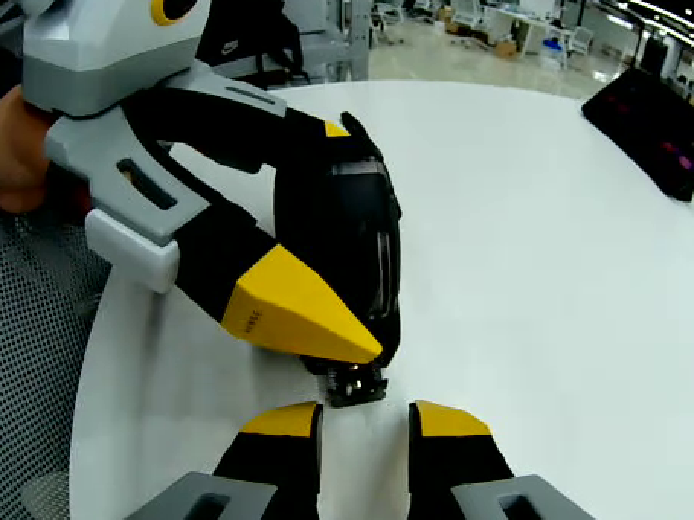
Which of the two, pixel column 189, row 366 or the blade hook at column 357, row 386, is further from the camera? pixel column 189, row 366
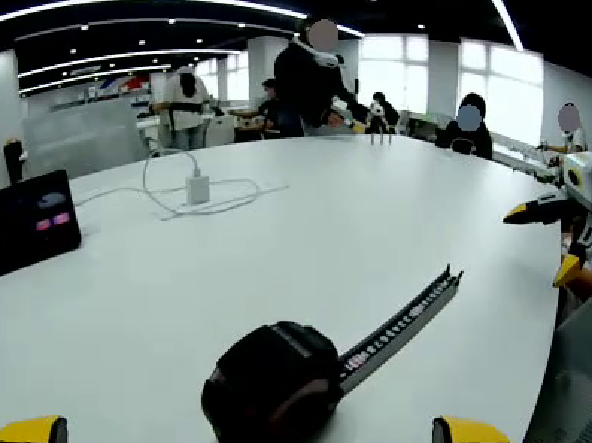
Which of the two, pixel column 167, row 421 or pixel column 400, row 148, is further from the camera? pixel column 400, row 148
